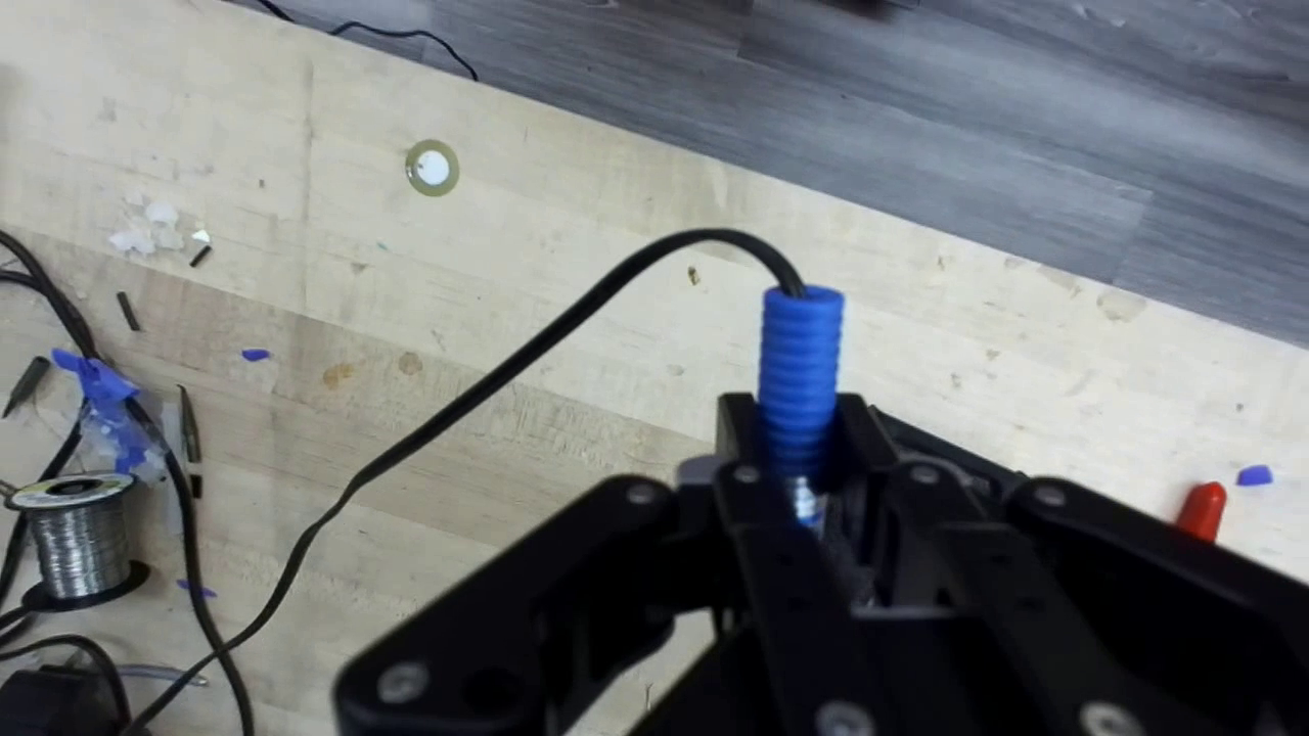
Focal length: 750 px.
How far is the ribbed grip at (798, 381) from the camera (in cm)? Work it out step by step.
True size ~ 3.8 cm
Opposite edges: (792, 476), (804, 299)
Size in pixels = sqrt((804 - 792)**2 + (476 - 299)**2) = 177 px
Depth = focal length * true size / size in pixels = 750 * 3.8 / 177 = 16.1 cm
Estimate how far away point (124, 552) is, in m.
0.396
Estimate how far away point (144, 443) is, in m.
0.383
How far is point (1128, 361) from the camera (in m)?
0.372
